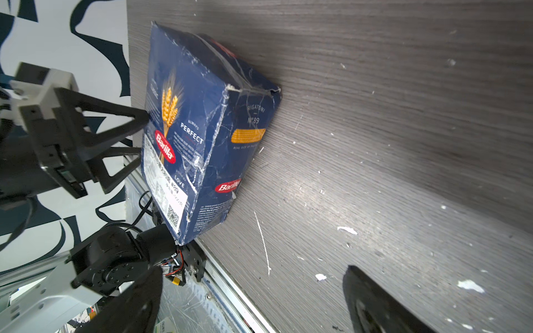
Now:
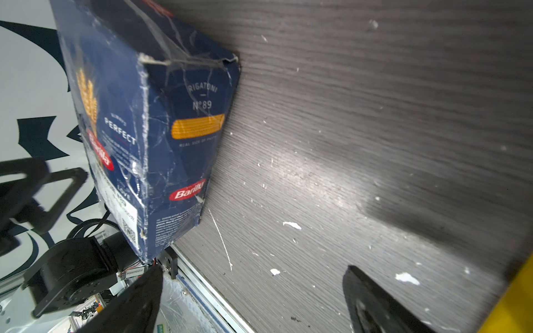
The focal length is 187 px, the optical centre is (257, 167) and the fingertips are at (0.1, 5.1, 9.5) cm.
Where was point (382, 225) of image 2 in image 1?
[447, 232]
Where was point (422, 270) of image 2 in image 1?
[487, 278]
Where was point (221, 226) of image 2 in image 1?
[265, 228]
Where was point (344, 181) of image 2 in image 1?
[409, 190]
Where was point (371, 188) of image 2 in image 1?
[437, 198]
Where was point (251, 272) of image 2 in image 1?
[292, 277]
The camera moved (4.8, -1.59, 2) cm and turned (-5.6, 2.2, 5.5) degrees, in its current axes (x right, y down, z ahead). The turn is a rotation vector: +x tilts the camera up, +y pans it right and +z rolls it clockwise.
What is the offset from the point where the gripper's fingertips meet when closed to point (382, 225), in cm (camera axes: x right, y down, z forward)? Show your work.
Same point in image 1: (447, 232)
Lens distortion: small
Without the rotation = (447, 232) rotated by (5.6, -2.2, -5.5) degrees = (433, 193)
Shift in x = 433 - 382 = 51 px
Pixels from centre = 433 - 257 = 176 px
Depth = (focal length × move right - pixels from centre × move ahead) / shift = (187 × 4.8 - 176 × 2) / 51 = (897.6 - 352) / 51 = 545.6 / 51 = 10.7 cm
Right of the camera ≈ 7.2 cm
Down from the camera ≈ 3.1 cm
Offset = (right, down, depth) - fingertips = (7.2, 3.1, 10.7) - (0.1, 5.1, 9.5) = (7.1, -2.0, 1.2) cm
Between the fingers? no
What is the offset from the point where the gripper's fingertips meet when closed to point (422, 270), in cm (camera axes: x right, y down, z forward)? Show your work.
Same point in image 1: (487, 278)
Lens distortion: small
Without the rotation = (487, 278) rotated by (5.6, -2.2, -5.5) degrees = (468, 231)
Shift in x = 468 - 422 = 46 px
Pixels from centre = 468 - 257 = 211 px
Depth = (focal length × move right - pixels from centre × move ahead) / shift = (187 × 4.8 - 211 × 2) / 46 = (897.6 - 422) / 46 = 475.6 / 46 = 10.3 cm
Right of the camera ≈ 9.1 cm
Down from the camera ≈ 5.3 cm
Offset = (right, down, depth) - fingertips = (9.1, 5.3, 10.3) - (0.1, 5.1, 9.5) = (9.0, 0.2, 0.8) cm
Between the fingers? no
